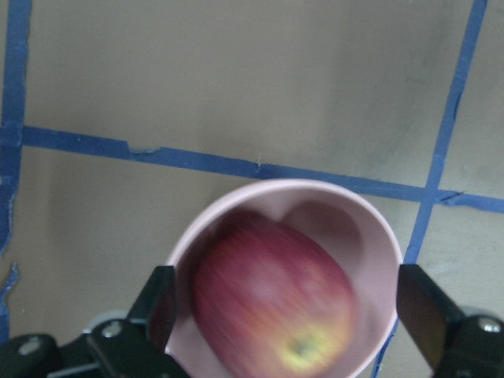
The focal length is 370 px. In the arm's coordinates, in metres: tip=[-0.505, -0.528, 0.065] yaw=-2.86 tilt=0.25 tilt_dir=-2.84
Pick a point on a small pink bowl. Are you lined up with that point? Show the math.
Small pink bowl: pixel (324, 210)
Spot straight below the gripper: (285, 276)
Offset right in the picture ≈ 0.036 m
Offset up in the picture ≈ 0.017 m
Picture right, in the arm's axes = (cos(yaw), sin(yaw)) = (cos(-2.86), sin(-2.86)) = (-0.961, -0.278)
Picture up, in the arm's axes = (-sin(yaw), cos(yaw)) = (0.278, -0.961)
Move = offset right × picture right + offset up × picture up = 0.036 × (-0.961, -0.278) + 0.017 × (0.278, -0.961) = (-0.030, -0.026) m
Goal = tip + move = (-0.505, -0.528) + (-0.030, -0.026) = (-0.535, -0.554) m
Distance to move = √((-0.030)² + (-0.026)²) = 0.040 m
Lined up (within 0.02 m)? 0.040 ≥ 0.02, so no
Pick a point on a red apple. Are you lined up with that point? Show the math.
Red apple: pixel (276, 303)
Spot straight below the gripper: (285, 276)
Offset right in the picture ≈ -0.006 m
Offset up in the picture ≈ -0.009 m
Picture right, in the arm's axes = (cos(yaw), sin(yaw)) = (cos(-2.86), sin(-2.86)) = (-0.961, -0.278)
Picture up, in the arm's axes = (-sin(yaw), cos(yaw)) = (0.278, -0.961)
Move = offset right × picture right + offset up × picture up = -0.006 × (-0.961, -0.278) + (-0.009) × (0.278, -0.961) = (0.003, 0.010) m
Goal = tip + move = (-0.505, -0.528) + (0.003, 0.010) = (-0.502, -0.518) m
Distance to move = √(0.003² + 0.010²) = 0.010 m
Lined up (within 0.02 m)? 0.010 < 0.02, so yes
